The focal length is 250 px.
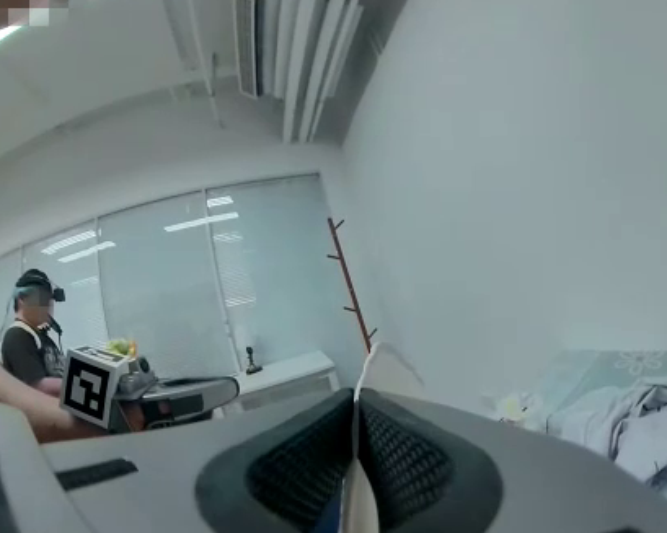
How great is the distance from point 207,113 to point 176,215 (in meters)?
1.076

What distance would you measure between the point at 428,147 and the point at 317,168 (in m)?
1.293

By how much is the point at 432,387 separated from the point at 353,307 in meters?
0.913

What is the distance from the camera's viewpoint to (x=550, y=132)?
0.553 m

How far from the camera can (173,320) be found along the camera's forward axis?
178.7 cm

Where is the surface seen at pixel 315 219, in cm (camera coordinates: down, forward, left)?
(-41.7, 215.7, 16.1)

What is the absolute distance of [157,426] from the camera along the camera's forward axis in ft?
0.705

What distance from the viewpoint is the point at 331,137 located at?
2.308 metres

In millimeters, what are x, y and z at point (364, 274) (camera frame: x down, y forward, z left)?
(73, 2168, -274)

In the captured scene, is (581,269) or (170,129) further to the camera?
(170,129)

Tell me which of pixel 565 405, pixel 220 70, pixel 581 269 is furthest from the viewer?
pixel 220 70

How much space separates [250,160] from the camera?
2.116 meters

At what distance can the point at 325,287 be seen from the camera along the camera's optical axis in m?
2.077

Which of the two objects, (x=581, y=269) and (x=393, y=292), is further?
(x=393, y=292)

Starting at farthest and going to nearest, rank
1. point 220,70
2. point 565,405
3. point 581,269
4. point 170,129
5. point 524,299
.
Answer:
1. point 170,129
2. point 220,70
3. point 524,299
4. point 581,269
5. point 565,405

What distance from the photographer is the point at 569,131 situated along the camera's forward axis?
0.489 m

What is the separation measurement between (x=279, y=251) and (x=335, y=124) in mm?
1429

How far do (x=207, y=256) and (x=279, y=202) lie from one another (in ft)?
2.464

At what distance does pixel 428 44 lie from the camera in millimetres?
917

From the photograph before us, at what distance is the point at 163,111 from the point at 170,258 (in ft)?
4.967

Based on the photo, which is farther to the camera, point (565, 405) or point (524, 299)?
point (524, 299)

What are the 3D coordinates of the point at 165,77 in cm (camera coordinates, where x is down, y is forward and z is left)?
(-159.8, 161.1, 146.7)

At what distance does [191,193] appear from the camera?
1.970m
